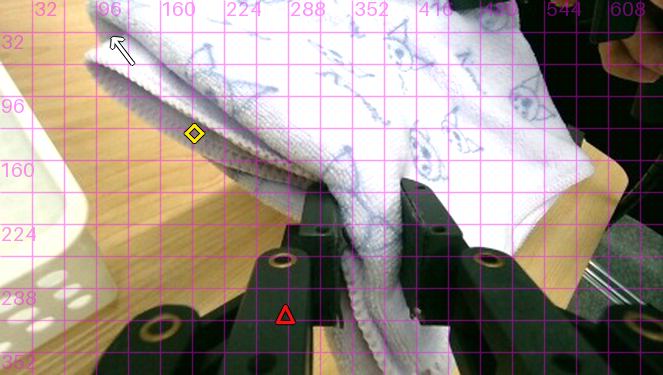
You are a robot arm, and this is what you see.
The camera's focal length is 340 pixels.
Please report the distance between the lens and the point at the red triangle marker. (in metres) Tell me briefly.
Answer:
0.06 m from the camera.
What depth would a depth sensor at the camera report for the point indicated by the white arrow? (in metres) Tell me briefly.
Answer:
Somewhere near 0.09 m.
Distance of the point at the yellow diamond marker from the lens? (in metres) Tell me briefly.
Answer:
Maybe 0.10 m.
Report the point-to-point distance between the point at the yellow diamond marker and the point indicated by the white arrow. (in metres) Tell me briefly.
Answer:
About 0.03 m.
